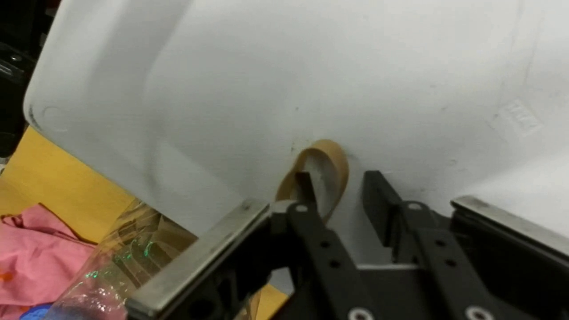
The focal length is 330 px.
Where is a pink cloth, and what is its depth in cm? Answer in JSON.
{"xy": [44, 254], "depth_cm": 44.7}
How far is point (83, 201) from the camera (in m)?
0.42
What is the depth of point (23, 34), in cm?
30.7
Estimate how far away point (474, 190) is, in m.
0.17
